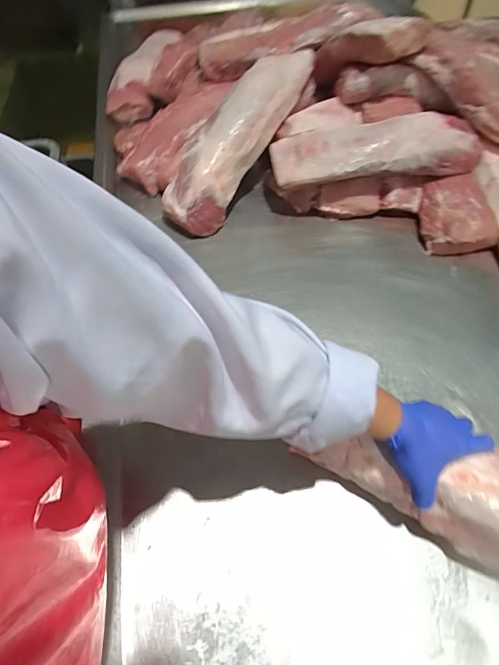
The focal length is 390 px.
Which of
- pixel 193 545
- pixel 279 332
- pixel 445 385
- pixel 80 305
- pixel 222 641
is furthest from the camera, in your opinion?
pixel 445 385

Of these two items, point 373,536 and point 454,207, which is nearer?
point 373,536

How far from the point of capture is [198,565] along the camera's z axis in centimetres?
48.4

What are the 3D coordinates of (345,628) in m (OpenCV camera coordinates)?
(0.109, 0.335, 0.443)

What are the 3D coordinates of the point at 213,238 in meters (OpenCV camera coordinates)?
(-0.074, -0.194, 0.810)

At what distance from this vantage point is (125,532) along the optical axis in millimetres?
499

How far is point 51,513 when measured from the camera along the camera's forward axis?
26.1 cm

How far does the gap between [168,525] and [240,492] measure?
0.330 feet

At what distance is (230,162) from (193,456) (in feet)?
1.85

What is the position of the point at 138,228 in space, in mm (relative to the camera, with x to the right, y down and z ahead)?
(-73, -69, 259)

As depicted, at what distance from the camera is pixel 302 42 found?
905 millimetres

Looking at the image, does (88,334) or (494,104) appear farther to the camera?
(494,104)

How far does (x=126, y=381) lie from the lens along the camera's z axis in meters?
0.26

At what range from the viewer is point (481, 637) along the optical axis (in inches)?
17.30

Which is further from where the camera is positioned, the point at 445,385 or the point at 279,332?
the point at 445,385

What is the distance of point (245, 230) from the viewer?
82.1 cm

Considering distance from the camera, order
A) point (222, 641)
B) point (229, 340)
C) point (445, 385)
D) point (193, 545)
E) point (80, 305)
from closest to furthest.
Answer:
point (80, 305), point (229, 340), point (222, 641), point (193, 545), point (445, 385)

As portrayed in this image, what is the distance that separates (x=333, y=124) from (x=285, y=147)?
12.2 centimetres

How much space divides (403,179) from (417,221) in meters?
0.09

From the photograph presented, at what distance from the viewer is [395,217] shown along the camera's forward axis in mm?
841

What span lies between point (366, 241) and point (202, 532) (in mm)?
614

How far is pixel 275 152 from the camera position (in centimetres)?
81.0

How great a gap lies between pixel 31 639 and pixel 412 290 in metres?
0.71
